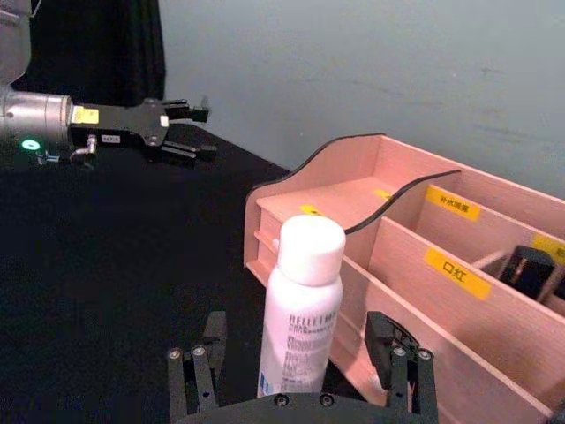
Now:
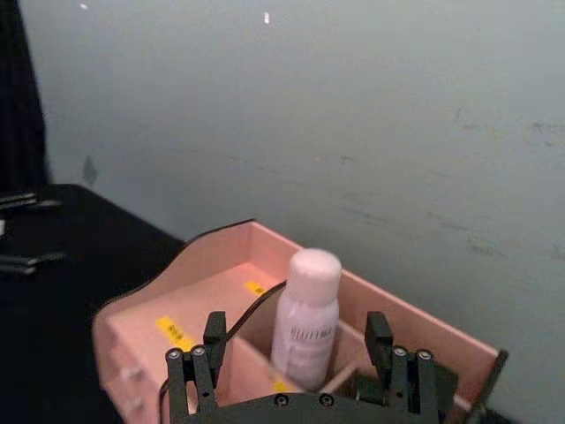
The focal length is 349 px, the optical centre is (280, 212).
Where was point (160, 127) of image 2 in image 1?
[280, 59]
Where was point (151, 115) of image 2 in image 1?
[272, 47]
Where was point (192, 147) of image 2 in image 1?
[313, 75]
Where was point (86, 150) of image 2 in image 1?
[203, 90]
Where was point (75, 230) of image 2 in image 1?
hidden
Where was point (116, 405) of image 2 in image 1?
[257, 280]
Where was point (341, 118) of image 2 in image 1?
[489, 26]
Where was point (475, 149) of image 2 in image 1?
out of view
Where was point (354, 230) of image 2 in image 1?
[487, 149]
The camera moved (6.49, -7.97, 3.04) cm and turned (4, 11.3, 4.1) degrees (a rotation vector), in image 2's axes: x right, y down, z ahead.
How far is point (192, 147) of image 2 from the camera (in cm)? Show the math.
In image 1: (313, 75)
Lens distortion: small
Corrected for the turn = (313, 75) rotated by (-4, -11.3, -4.1) degrees = (235, 103)
Disparity in y = 103 - 147 = -44 px
Pixels from centre = 103 - 212 = -109 px
Depth = (focal length × move down - pixels from centre × move ahead) / disparity = (349 × (-7.97) - (-109) × 3.04) / (-44) = (-2781.53 - (-331.36)) / (-44) = -2450.17 / (-44) = 55.7 cm
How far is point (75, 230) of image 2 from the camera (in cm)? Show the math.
In image 1: hidden, so can't triangulate
Depth ≈ 61.8 cm
